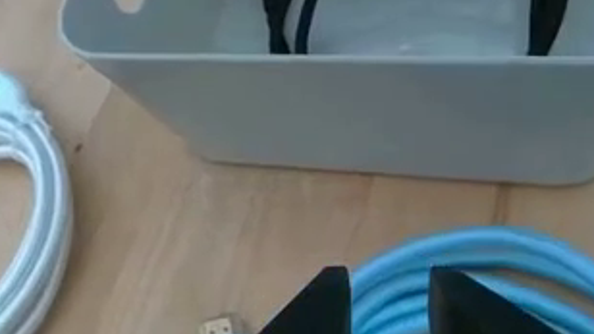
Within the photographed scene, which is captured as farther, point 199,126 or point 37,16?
point 37,16

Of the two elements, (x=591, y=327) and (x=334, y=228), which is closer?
(x=591, y=327)

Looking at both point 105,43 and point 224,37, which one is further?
point 224,37

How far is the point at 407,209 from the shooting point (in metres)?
0.234

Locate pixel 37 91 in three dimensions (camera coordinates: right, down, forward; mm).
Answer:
(-131, -38, 323)

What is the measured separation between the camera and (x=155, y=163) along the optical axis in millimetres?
280

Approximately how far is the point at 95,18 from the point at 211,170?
0.076m

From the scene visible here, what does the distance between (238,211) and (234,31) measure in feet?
0.304

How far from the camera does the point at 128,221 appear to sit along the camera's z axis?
269 millimetres

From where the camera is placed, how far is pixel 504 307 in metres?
0.086

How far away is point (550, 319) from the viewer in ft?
0.636

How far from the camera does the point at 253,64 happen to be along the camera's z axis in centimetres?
18.3

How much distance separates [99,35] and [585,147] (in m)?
0.172

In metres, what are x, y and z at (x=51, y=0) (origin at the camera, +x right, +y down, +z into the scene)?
(-0.137, -0.092, 0.356)

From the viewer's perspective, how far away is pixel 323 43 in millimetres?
283

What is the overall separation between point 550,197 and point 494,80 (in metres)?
0.075

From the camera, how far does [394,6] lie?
281mm
